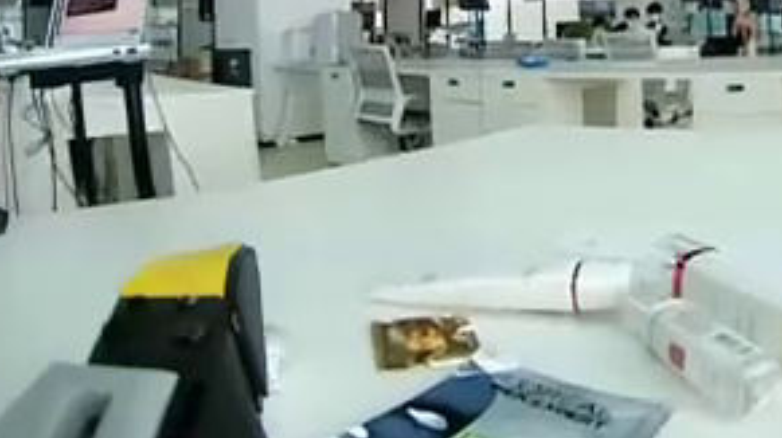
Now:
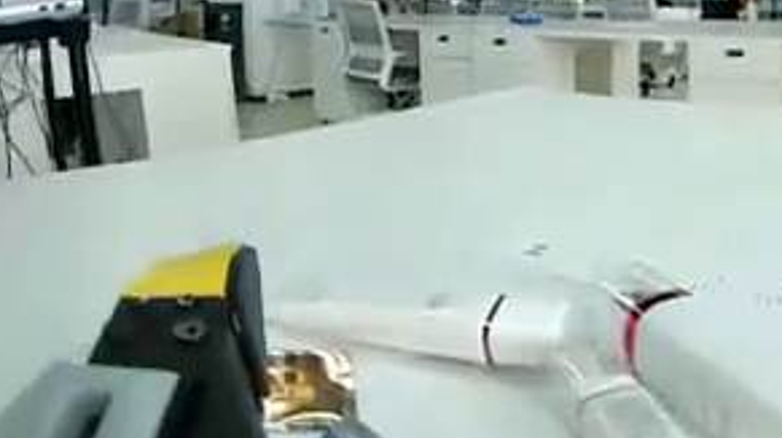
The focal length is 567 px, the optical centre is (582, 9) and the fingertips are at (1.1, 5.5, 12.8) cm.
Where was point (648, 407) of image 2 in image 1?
[699, 314]
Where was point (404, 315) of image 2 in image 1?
[506, 284]
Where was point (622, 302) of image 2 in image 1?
[667, 262]
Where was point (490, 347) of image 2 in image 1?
[577, 297]
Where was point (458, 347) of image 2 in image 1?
[550, 302]
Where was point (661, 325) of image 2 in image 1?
[699, 269]
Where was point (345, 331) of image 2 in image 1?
[453, 301]
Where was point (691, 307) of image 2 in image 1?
[719, 257]
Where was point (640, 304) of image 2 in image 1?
[683, 258]
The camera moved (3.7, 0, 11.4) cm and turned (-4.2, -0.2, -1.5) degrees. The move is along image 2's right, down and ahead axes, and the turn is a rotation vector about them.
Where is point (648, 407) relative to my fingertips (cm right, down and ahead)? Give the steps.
In image 1: (699, 314)
Lens distortion: too large to triangulate
Estimated depth: about 17.5 cm
Right of the camera: about 2.5 cm
Down from the camera: about 15.0 cm
Offset = (right, down, depth) - fingertips = (2.5, 15.0, 17.5) - (1.1, 5.5, 12.8) = (1.4, 9.5, 4.7) cm
Is that point where the fingertips would close? no
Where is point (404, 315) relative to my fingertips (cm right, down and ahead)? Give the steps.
In image 1: (506, 284)
Lens distortion: too large to triangulate
Estimated depth: about 25.4 cm
Right of the camera: about -9.3 cm
Down from the camera: about 16.0 cm
Offset = (right, down, depth) - fingertips = (-9.3, 16.0, 25.4) - (1.1, 5.5, 12.8) = (-10.4, 10.5, 12.6) cm
Is that point where the fingertips would close? no
